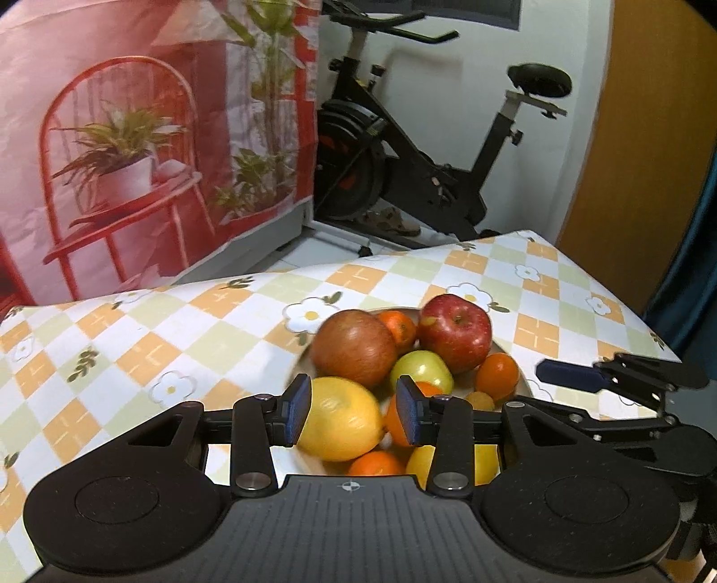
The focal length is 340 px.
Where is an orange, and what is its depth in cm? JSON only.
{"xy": [498, 373], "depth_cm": 24.1}
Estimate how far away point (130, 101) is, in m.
0.498
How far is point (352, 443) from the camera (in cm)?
19.3
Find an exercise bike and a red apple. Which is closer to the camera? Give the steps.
Exercise bike: pixel (357, 172), depth ≈ 121.1 cm
Red apple: pixel (454, 328), depth ≈ 25.0 cm
Compare the depths: 25.0 < 121.1
Answer: red apple
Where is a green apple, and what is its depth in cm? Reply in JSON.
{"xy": [421, 365], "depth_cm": 23.2}
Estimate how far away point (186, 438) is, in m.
0.074
